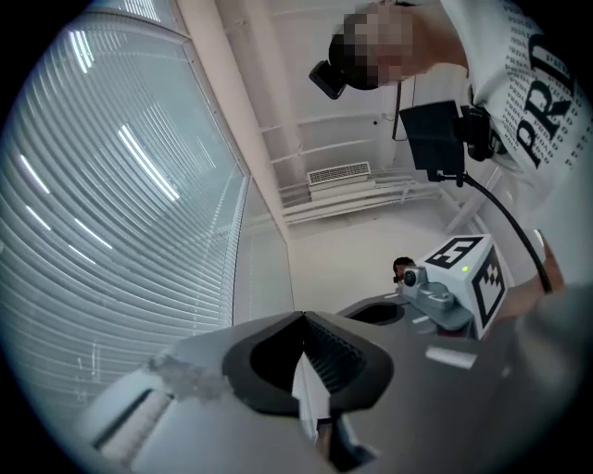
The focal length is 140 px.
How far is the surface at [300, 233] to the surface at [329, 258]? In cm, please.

Looks like 60.5 centimetres.

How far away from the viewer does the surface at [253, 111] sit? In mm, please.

Depth: 1294 millimetres.

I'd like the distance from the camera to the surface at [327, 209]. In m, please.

I'd say 1.964 metres.

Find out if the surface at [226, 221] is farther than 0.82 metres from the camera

No

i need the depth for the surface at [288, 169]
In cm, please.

The depth is 199.8 centimetres.

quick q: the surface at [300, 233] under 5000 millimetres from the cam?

Yes

